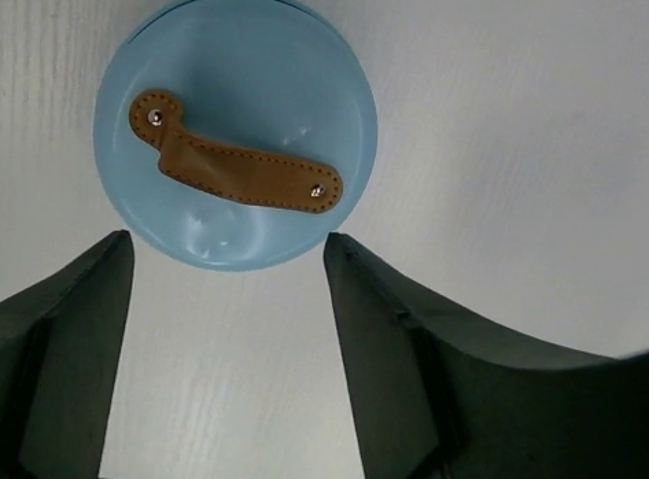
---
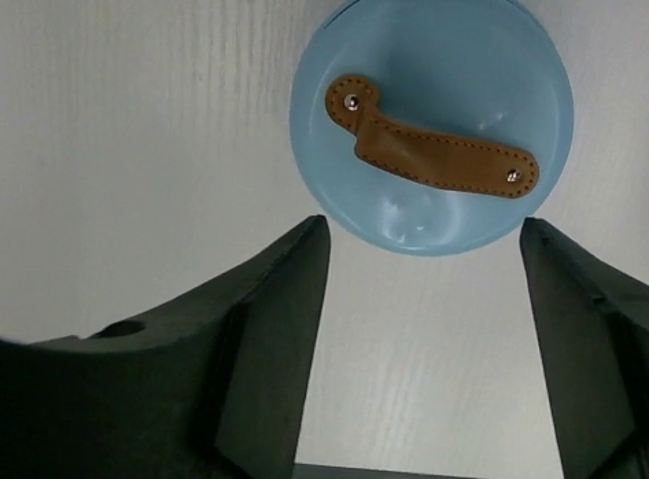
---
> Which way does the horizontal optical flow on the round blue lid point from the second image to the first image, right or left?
Left.
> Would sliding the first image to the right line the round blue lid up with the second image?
Yes.
